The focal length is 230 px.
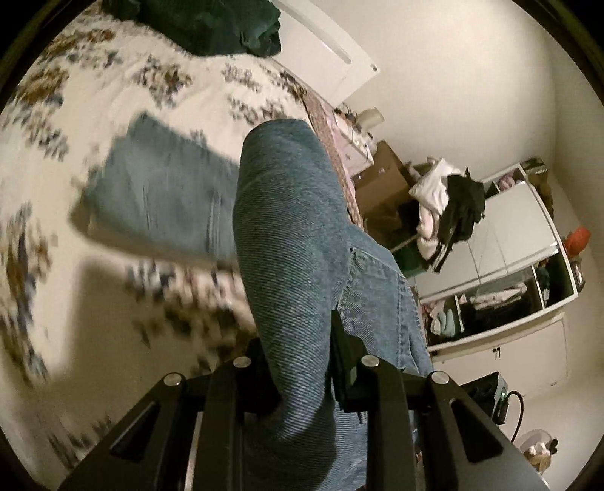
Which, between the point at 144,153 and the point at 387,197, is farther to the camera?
the point at 387,197

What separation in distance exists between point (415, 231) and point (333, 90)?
3.672 ft

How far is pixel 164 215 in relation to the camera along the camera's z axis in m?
0.263

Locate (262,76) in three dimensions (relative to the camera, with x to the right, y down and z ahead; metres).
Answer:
(-0.172, -0.727, 0.714)

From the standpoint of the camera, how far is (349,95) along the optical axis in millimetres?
1197

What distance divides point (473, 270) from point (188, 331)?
2.356 meters

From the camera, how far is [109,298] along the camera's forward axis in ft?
0.686

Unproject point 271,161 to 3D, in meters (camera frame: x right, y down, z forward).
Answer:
(-0.016, -0.047, 0.106)

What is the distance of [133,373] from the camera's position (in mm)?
196

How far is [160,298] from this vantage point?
0.852 feet

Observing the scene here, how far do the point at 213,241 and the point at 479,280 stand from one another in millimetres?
2305

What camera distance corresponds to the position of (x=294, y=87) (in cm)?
88.4

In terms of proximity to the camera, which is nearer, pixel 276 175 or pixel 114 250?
pixel 276 175

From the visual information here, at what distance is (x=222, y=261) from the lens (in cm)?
31.2

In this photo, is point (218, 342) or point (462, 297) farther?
point (462, 297)

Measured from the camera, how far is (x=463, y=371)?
1934mm

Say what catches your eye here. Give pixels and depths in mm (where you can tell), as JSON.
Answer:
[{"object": "jeans", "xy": [290, 234], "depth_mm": 90}, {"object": "bed", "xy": [113, 94]}, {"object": "dark garment", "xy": [211, 22]}]

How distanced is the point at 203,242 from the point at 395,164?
153.9 centimetres
